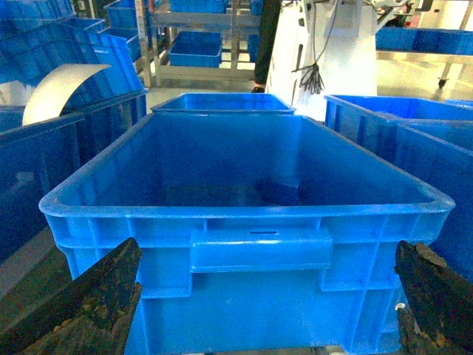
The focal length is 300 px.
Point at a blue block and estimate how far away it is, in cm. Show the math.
Pixel: (242, 273)
Opposite edges: (53, 233), (437, 233)
Apparent size = 437 - 53 = 384 px
Physical size ≈ 29.0 cm
Distance from the camera = focal length × physical size / apparent size = 300 × 29.0 / 384 = 22.7 cm
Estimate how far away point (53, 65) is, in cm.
58.5
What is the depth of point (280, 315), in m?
0.26
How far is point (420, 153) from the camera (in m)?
0.49
